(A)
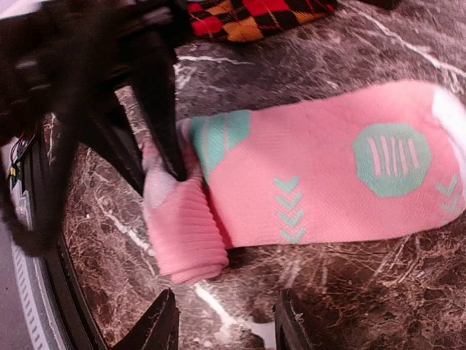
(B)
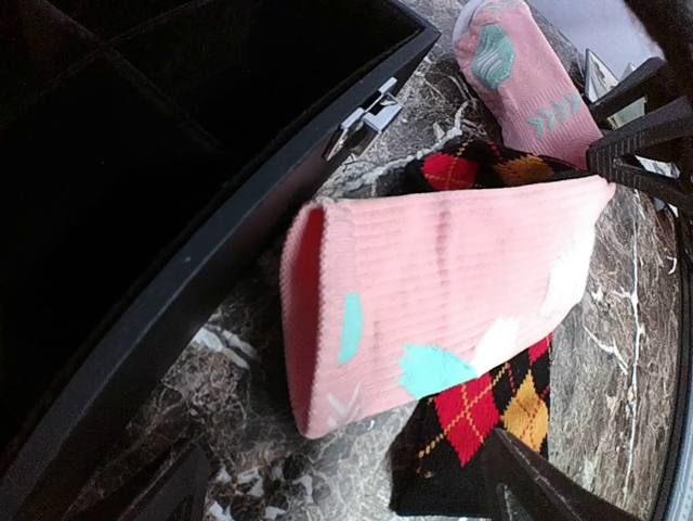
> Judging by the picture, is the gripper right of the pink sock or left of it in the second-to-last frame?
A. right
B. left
B
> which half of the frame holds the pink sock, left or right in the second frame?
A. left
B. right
B
